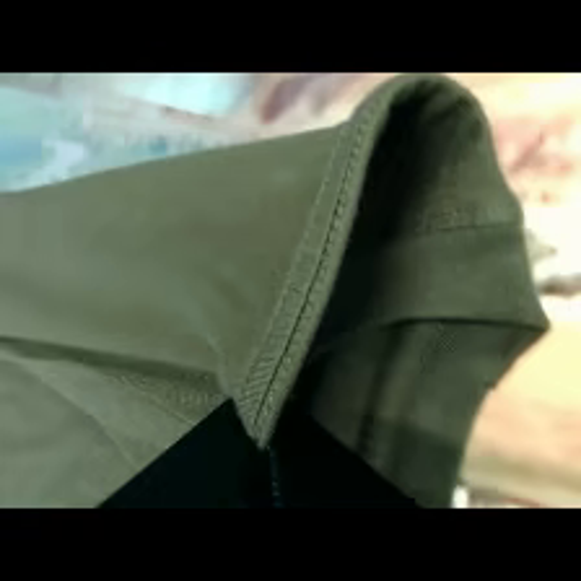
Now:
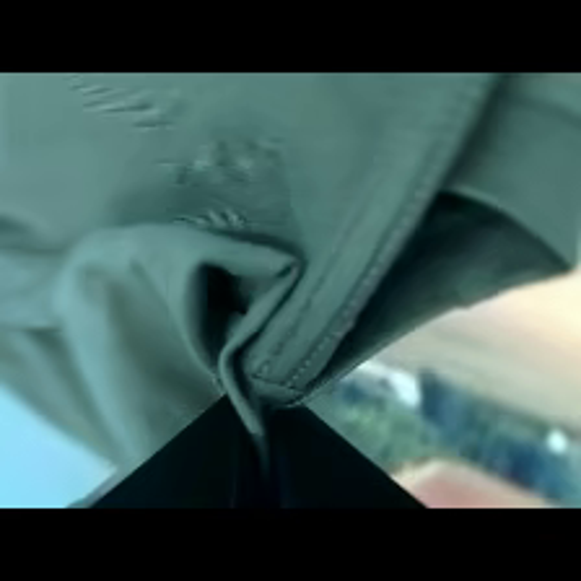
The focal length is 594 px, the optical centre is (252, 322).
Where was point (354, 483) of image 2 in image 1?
on the gripper
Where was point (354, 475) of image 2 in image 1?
on the gripper
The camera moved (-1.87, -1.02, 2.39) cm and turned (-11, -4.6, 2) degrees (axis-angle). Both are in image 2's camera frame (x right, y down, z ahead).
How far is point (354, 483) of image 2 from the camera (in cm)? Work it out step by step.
Match in image 1: it moves with the camera, so can't triangulate
Estimated depth ~ 13.2 cm
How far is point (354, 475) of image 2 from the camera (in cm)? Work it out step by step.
Match in image 1: it moves with the camera, so can't triangulate
Estimated depth ~ 13.5 cm
